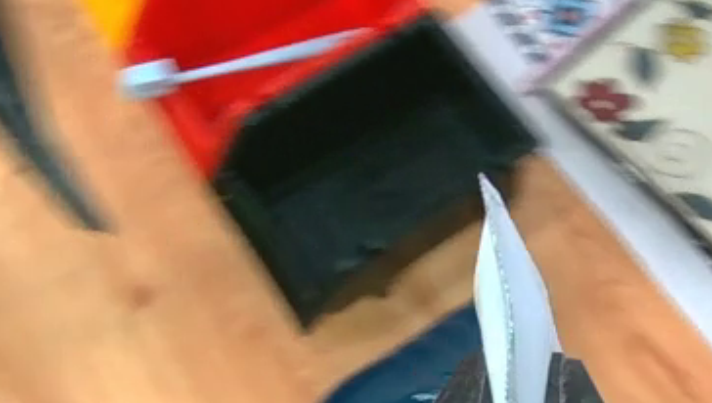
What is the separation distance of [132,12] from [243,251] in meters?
0.171

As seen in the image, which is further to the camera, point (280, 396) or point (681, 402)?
point (280, 396)

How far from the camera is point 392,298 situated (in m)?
0.542

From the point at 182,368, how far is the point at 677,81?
382mm

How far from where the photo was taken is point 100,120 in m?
0.634

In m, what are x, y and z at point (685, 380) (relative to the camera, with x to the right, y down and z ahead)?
(0.205, 0.111, 0.490)

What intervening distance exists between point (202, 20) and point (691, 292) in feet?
1.238

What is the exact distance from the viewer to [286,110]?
52.8 cm

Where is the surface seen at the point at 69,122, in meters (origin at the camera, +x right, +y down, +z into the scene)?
(-0.193, -0.053, 0.636)

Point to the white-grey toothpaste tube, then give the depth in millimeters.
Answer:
[511, 282], 107 millimeters

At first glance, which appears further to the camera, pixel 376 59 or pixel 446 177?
pixel 446 177

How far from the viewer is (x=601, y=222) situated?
0.546 meters

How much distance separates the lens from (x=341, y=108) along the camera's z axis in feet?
1.827

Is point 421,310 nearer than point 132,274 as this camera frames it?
Yes

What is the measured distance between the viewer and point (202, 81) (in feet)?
1.980

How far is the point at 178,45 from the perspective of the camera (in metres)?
0.621

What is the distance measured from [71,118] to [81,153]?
3.0 cm

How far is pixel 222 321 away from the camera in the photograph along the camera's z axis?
554 millimetres
